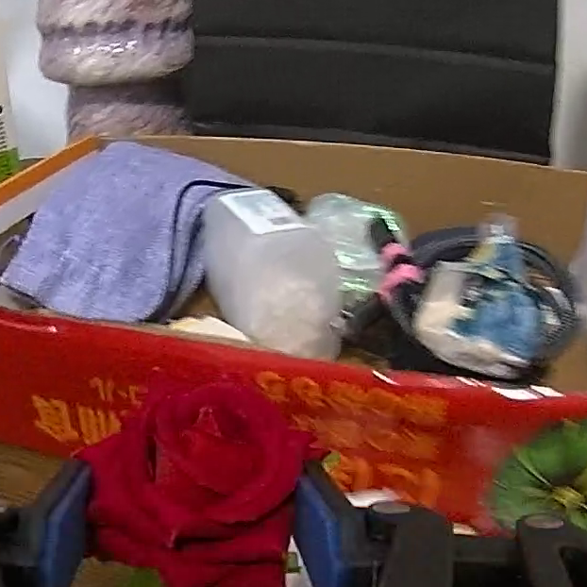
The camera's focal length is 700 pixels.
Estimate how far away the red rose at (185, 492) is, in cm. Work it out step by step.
Actual size ≈ 3.7 cm
Endpoints: (92, 499), (295, 484)
Size in pixels = √((295 − 92)² + (499 − 484)²) = 204 px
Distance from the camera = focal length × actual size ÷ size in pixels = 700 × 3.7 ÷ 204 = 12.7 cm
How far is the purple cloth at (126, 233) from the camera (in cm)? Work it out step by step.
Actual size ≈ 9.4 cm
Endpoints: (49, 195), (203, 272)
Size in pixels = √((203 − 49)² + (272 − 195)²) = 172 px
Distance from the camera = focal length × actual size ÷ size in pixels = 700 × 9.4 ÷ 172 = 38.3 cm
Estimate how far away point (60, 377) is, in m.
0.252
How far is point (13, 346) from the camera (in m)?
0.254
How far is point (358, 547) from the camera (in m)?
0.096
